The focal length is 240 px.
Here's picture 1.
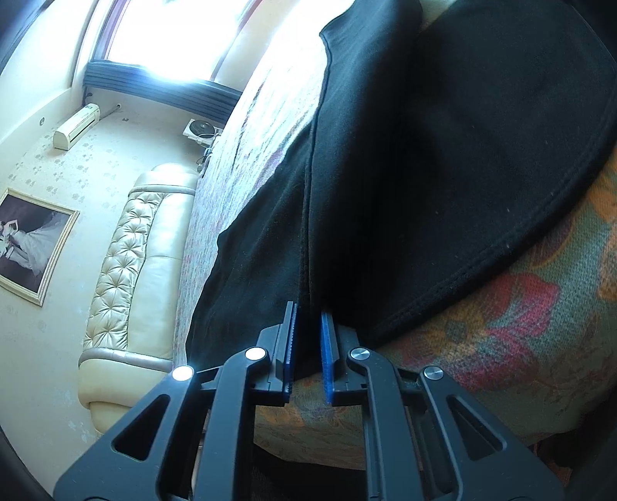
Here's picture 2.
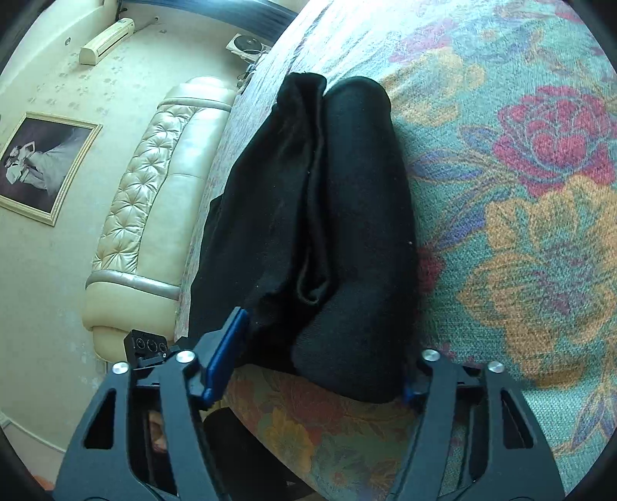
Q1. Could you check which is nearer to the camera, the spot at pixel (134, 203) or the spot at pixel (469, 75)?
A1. the spot at pixel (469, 75)

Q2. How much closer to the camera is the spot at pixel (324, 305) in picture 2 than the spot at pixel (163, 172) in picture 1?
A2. 1.606m

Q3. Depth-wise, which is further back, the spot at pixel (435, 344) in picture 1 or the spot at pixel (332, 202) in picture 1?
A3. the spot at pixel (332, 202) in picture 1

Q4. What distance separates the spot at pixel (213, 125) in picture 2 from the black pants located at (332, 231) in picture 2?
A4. 1.622m

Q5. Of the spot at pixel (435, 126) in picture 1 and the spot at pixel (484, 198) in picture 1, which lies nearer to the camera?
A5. the spot at pixel (484, 198) in picture 1

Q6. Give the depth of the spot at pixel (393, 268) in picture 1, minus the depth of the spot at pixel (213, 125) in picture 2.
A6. -1.249m

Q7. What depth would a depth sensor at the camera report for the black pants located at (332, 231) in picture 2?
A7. 0.123m

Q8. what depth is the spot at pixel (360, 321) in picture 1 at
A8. 0.108m

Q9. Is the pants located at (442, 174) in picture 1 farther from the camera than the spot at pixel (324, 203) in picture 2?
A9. no

